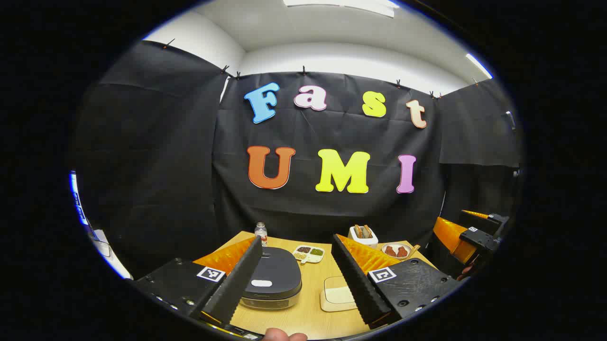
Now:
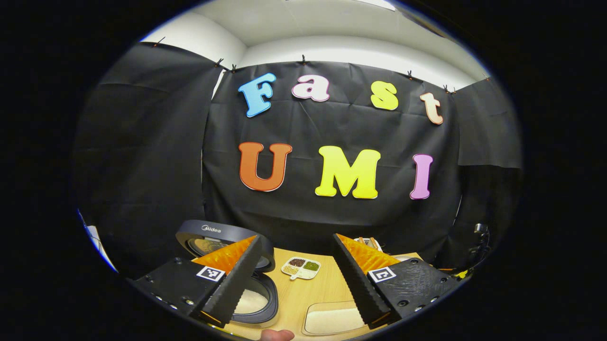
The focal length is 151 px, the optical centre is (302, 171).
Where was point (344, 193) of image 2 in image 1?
[340, 189]
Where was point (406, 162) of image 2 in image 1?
[393, 162]
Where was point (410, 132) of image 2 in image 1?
[396, 136]
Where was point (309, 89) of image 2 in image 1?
[309, 99]
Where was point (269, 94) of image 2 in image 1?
[273, 102]
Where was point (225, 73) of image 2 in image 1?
[229, 79]
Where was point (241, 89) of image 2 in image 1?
[247, 96]
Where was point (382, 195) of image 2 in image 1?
[373, 190]
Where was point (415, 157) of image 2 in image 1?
[400, 157]
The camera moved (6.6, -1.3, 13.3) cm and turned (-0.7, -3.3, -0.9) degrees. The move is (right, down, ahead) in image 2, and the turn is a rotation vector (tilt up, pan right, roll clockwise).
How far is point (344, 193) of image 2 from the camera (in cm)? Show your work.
Same point in image 1: (340, 189)
Lens distortion: small
With the camera's turn undone = (340, 189) rotated by (0.7, 3.3, 0.9) degrees = (349, 188)
Disparity in x = 349 - 344 = 5 px, too small to triangulate
Depth by eye ~ 77.0 cm
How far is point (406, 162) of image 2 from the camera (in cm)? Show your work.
Same point in image 1: (393, 162)
Lens distortion: too large to triangulate
Depth by eye ~ 71.2 cm
